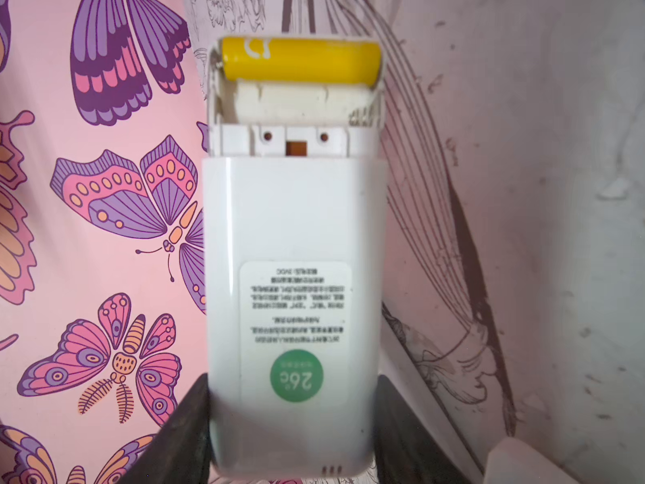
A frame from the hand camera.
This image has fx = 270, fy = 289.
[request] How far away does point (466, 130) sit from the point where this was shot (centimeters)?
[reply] 9.7 centimeters
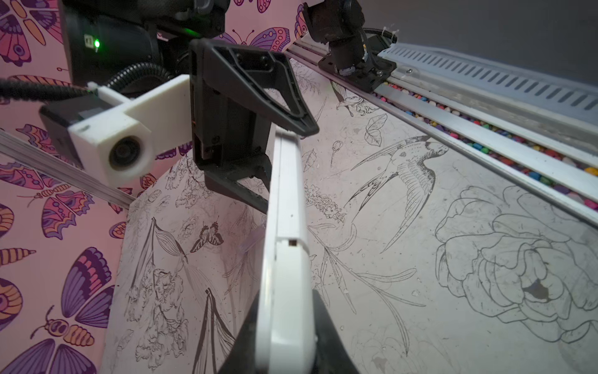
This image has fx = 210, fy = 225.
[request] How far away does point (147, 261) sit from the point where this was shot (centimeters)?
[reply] 50.2 centimeters
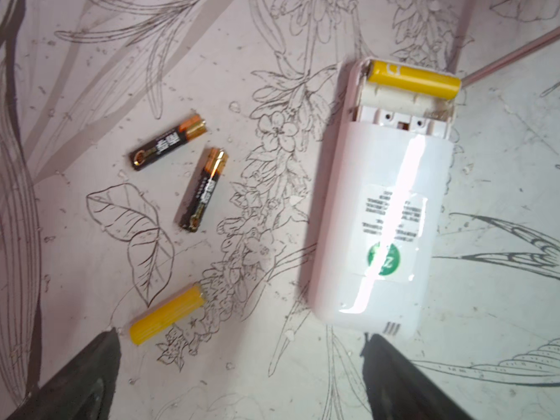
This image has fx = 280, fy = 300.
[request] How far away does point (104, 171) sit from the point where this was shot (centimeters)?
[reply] 14.2 centimeters
